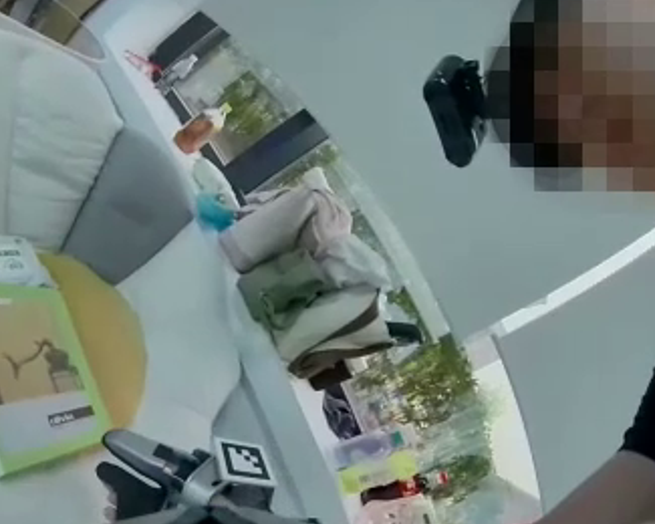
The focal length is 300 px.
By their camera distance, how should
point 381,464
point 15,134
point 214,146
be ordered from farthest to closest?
1. point 214,146
2. point 381,464
3. point 15,134

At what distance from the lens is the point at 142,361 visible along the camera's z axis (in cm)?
44.3

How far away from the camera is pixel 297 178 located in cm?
124.6

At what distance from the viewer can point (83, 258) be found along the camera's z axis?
0.480 metres

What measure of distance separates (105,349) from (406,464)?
68.7 cm

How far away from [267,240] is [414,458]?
60.4 cm

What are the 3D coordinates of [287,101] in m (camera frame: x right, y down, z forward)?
(-0.148, -0.767, 1.484)

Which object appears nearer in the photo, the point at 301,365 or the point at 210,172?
the point at 301,365

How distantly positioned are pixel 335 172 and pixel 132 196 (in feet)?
2.850

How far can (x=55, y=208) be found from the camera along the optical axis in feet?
1.378

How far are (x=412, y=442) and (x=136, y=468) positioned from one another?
60.4 centimetres

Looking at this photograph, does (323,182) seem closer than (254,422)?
No

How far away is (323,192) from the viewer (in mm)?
846

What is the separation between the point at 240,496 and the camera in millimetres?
235

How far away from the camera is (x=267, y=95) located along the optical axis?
150.6cm

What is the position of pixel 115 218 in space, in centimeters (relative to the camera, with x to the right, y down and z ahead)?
(-40.3, -11.3, 52.5)

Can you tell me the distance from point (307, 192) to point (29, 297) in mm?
564

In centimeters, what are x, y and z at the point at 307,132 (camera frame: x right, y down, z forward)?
(-5.0, -43.9, 107.8)

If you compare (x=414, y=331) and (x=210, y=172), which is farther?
(x=210, y=172)

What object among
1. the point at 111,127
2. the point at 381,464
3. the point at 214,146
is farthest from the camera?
the point at 214,146

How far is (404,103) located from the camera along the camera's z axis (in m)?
0.984

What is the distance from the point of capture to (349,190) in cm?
128.2

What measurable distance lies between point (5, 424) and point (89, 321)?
0.260m
